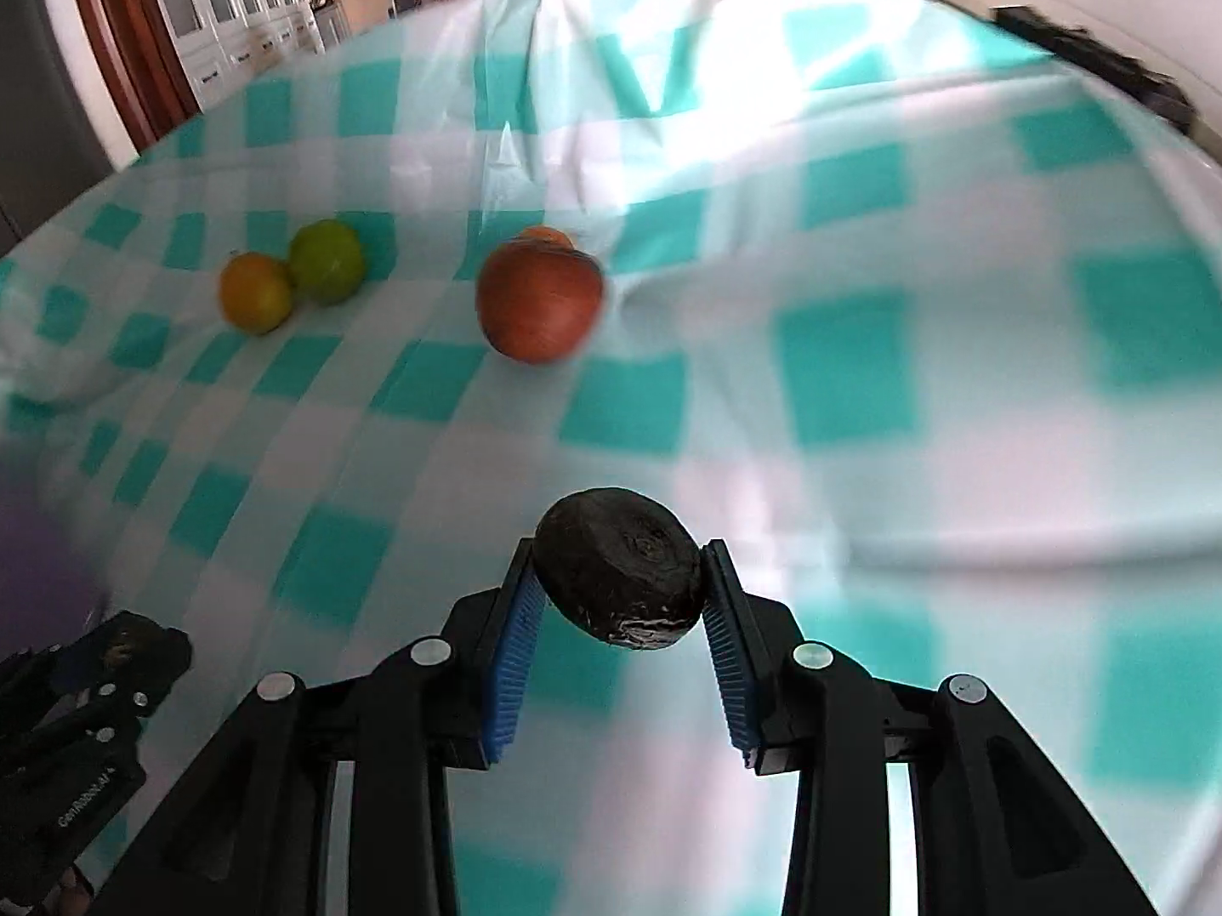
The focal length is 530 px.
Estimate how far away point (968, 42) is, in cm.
18.3
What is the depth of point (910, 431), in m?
0.14
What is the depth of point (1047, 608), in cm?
10.0
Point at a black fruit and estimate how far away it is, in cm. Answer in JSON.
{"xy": [619, 577], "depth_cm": 9.6}
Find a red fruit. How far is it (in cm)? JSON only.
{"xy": [538, 301], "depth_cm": 23.4}
